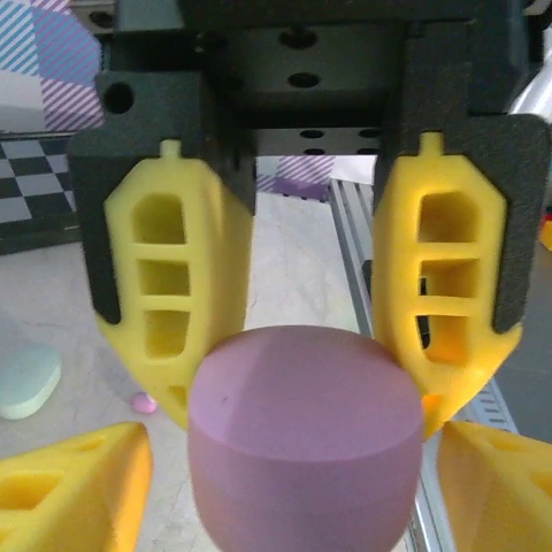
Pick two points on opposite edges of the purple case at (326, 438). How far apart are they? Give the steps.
Real size ≈ 3.8 cm
Endpoints: (188, 438), (422, 438)
Size in pixels = 422 − 188 = 234 px
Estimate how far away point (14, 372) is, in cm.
33.9
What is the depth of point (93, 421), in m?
0.351
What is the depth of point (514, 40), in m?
0.073
